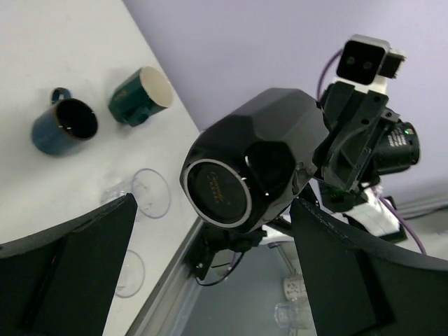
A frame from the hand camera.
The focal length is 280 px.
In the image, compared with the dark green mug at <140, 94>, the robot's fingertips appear lower.
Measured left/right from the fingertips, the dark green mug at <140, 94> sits 0.14 metres left.
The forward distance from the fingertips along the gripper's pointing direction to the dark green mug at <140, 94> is 0.32 metres.
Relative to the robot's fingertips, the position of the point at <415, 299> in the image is lower.
